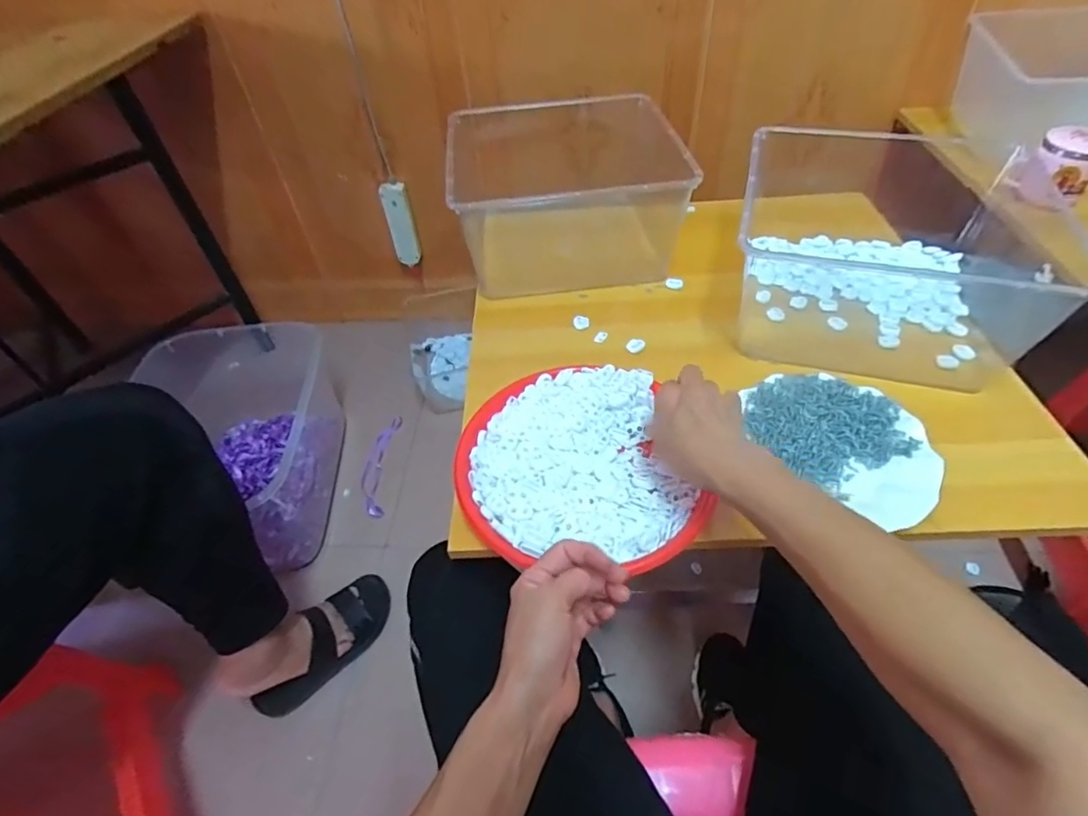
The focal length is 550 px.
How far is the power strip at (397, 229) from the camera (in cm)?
124.1
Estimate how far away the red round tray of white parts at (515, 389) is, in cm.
51.1
